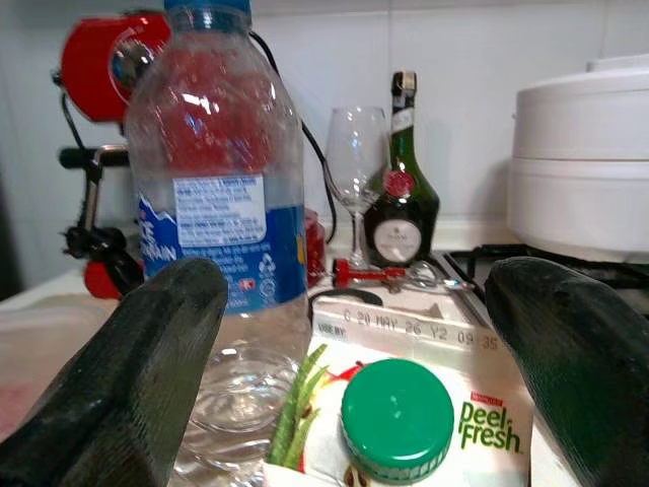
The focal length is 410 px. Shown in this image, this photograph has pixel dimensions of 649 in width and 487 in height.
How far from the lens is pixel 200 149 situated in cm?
12.5

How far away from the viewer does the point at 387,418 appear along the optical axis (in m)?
0.098

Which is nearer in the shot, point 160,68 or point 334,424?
point 334,424

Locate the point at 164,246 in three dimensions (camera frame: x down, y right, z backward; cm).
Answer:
(0.3, -5.0, -12.8)

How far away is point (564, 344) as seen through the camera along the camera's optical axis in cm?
7.1

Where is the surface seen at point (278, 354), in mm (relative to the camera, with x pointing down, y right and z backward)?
(41, -16, -142)

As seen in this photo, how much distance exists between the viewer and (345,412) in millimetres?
102

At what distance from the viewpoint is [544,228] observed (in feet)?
1.324

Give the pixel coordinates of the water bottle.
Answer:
(224, 224)

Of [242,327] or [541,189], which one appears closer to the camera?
[242,327]

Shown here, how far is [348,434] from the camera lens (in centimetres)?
9.8

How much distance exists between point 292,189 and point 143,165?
0.048m

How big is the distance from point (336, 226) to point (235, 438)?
17.06 inches

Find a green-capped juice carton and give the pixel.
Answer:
(406,431)

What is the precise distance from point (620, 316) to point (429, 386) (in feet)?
0.170

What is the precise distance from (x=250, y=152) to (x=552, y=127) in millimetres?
365

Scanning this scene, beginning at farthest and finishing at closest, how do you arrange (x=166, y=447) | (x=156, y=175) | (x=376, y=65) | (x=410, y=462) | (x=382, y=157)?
(x=376, y=65)
(x=382, y=157)
(x=156, y=175)
(x=410, y=462)
(x=166, y=447)

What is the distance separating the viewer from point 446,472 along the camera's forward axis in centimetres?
9.6

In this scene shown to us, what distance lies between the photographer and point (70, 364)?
59mm
